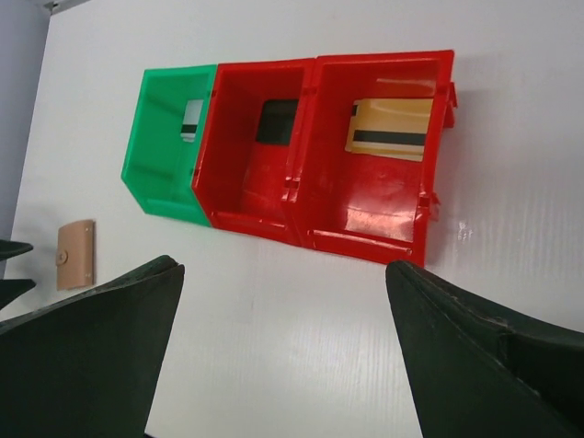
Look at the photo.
1. Depth to pixel (186, 387), please.
Approx. 45.2 cm.
2. Depth to pixel (42, 117), please.
Approx. 68.6 cm.
3. Depth to pixel (309, 239), please.
Approx. 35.3 cm.
